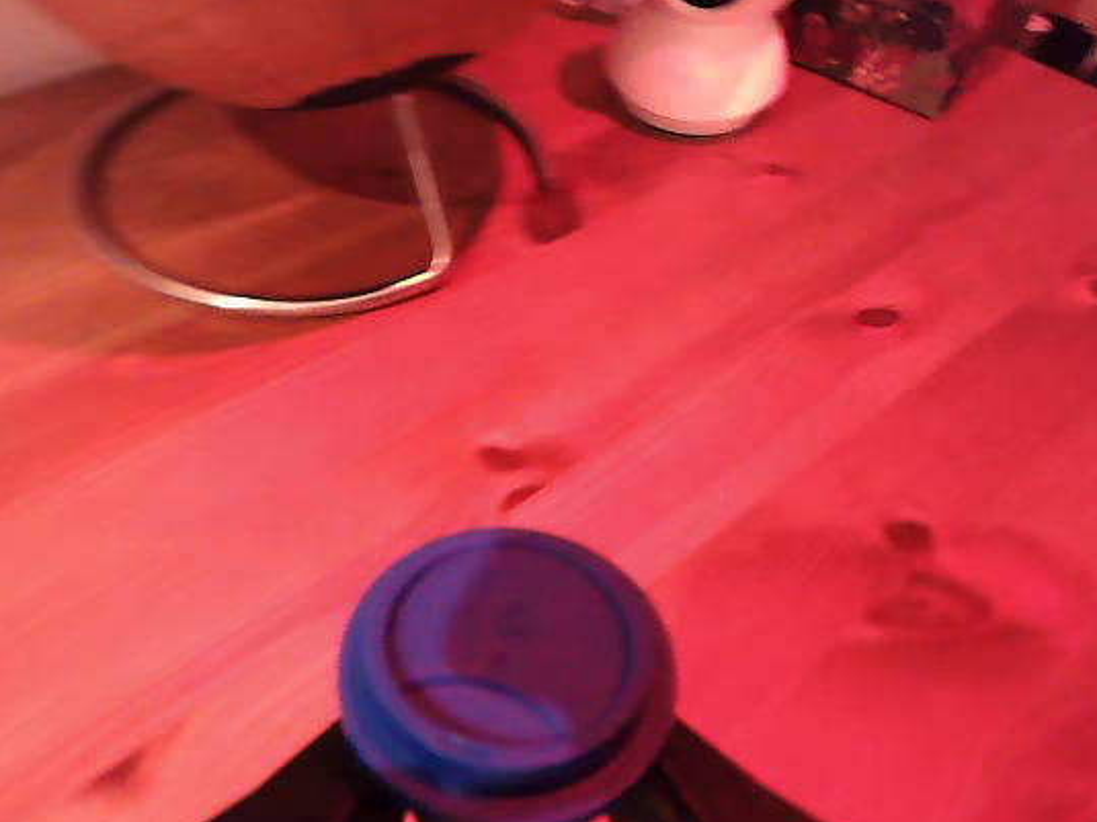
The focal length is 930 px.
Operator: The dark blue coffee capsule near (503, 683): how wide?
Robot: About 3.2 centimeters, judging by the image.
Operator: Tell me the distance between the wooden table near (868, 406) and the dark blue coffee capsule near (503, 683).
Robot: Just about 27.2 centimeters.
